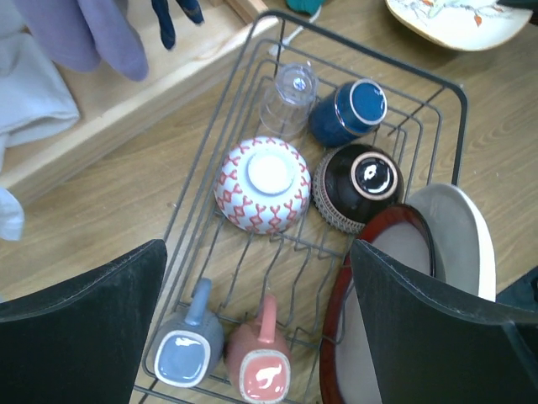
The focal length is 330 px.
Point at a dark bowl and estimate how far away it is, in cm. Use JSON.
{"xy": [357, 178], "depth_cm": 35.4}
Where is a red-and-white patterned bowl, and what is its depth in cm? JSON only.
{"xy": [262, 187], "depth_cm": 34.0}
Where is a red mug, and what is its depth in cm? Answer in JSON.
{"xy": [256, 357], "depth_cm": 27.4}
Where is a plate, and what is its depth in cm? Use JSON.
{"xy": [472, 25], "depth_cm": 46.5}
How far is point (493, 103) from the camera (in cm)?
51.0
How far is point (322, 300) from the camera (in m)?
0.404
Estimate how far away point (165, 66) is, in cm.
43.3
